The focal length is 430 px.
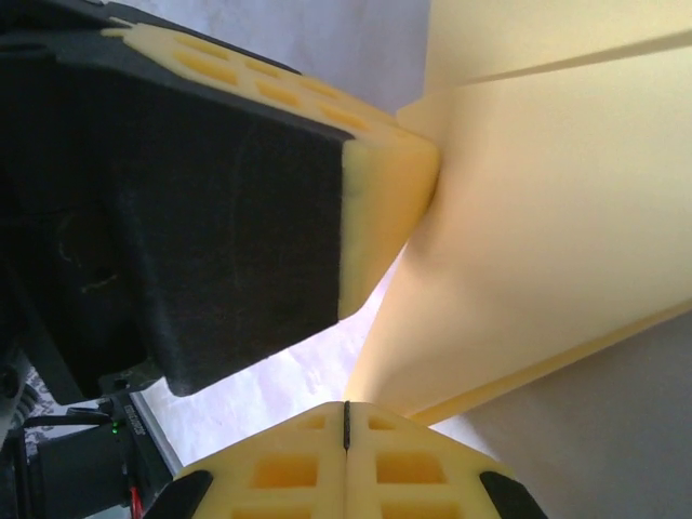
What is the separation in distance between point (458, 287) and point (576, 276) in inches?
1.01

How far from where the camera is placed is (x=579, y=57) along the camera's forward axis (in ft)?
0.241

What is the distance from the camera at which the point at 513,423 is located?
0.089 meters

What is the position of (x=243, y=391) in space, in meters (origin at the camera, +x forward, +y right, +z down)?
(0.187, -0.045, 0.056)

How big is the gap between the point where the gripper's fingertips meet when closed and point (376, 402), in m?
0.027

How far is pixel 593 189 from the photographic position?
0.240 feet

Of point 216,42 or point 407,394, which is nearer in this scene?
point 216,42

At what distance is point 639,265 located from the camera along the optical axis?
69 millimetres

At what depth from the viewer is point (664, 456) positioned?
0.068 meters

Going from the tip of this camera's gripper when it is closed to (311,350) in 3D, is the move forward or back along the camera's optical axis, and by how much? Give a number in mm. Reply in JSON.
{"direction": "forward", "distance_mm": 51}

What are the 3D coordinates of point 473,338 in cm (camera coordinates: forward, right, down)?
(9.4, 2.8, 1.7)

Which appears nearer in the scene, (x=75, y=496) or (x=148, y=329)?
(x=148, y=329)

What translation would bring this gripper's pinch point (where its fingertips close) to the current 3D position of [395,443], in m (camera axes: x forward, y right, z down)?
(-0.022, 0.008, -0.005)

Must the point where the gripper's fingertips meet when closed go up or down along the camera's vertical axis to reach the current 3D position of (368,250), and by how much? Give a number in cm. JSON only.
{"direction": "up", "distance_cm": 3.8}

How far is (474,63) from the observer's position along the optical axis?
89 mm

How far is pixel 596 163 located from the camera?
0.238 ft

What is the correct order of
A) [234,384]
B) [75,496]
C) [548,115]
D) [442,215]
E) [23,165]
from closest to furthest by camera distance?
[23,165] → [548,115] → [442,215] → [234,384] → [75,496]

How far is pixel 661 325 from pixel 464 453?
3.7cm

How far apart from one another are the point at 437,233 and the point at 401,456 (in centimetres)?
5.1

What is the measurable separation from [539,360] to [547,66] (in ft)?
0.182

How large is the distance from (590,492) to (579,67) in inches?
3.02

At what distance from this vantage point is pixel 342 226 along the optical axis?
0.230 ft

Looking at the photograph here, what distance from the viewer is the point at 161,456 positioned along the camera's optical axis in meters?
0.303

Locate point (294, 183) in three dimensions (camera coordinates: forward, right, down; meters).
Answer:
(0.063, -0.008, -0.012)

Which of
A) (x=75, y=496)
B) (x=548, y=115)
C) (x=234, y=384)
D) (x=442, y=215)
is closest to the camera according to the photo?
(x=548, y=115)

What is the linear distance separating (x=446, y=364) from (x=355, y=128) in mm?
58

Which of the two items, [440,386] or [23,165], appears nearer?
[23,165]
